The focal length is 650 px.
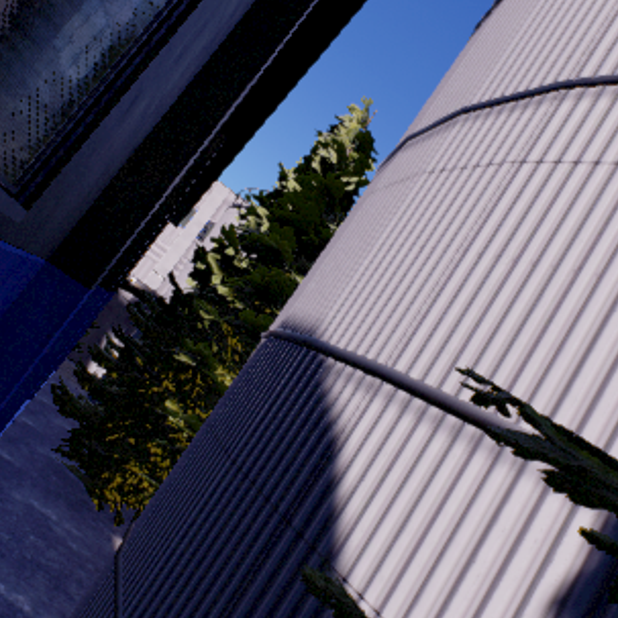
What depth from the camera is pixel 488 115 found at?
6584 millimetres

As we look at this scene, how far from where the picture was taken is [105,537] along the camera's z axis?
56.6 ft

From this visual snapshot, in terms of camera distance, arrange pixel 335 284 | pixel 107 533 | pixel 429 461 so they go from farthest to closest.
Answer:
1. pixel 107 533
2. pixel 335 284
3. pixel 429 461

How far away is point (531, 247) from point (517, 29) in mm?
3771

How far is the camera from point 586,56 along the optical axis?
5.78 meters

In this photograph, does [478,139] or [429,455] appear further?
[478,139]

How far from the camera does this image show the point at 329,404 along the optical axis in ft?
18.6

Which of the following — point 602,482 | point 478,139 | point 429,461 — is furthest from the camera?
point 478,139

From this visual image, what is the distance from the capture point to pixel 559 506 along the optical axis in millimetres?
3793

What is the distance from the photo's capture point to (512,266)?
16.3 ft

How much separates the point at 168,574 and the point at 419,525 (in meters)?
2.83

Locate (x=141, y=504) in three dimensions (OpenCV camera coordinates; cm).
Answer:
(-485, 561, 1960)

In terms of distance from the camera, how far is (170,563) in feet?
20.2

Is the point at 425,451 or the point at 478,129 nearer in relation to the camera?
the point at 425,451

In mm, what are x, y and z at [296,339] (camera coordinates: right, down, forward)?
(-124, 301, 6971)

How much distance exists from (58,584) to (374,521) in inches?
429

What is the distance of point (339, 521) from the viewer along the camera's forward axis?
4783 millimetres

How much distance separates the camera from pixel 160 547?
6.62 metres

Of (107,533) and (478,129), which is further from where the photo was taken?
(107,533)

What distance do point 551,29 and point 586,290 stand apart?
3671mm

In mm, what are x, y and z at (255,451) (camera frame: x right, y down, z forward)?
(-484, 1295, 6171)

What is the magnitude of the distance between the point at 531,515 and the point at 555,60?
14.5 feet

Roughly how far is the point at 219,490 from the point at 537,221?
3.74 meters
